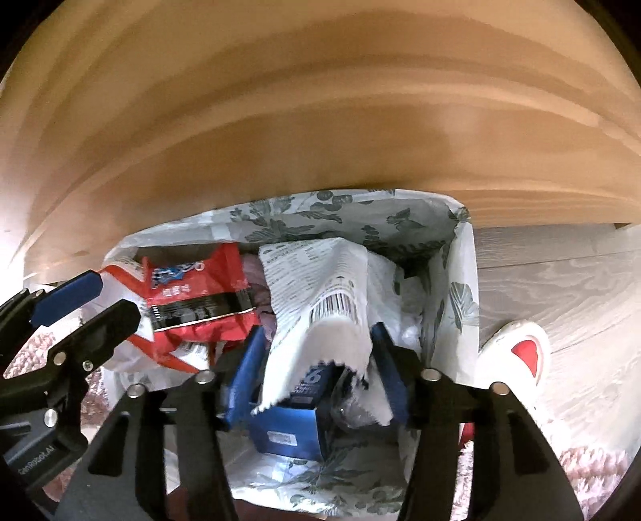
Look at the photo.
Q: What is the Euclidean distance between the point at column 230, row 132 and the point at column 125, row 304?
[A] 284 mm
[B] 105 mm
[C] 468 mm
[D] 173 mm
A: [B] 105 mm
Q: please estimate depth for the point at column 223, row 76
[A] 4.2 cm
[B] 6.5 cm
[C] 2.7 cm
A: [B] 6.5 cm
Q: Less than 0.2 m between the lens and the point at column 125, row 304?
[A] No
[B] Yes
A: [B] Yes
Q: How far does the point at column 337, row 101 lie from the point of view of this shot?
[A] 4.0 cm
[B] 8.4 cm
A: [B] 8.4 cm
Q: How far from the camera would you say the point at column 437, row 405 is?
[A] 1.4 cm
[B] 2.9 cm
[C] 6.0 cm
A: [C] 6.0 cm
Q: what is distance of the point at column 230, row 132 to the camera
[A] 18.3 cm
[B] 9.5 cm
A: [B] 9.5 cm
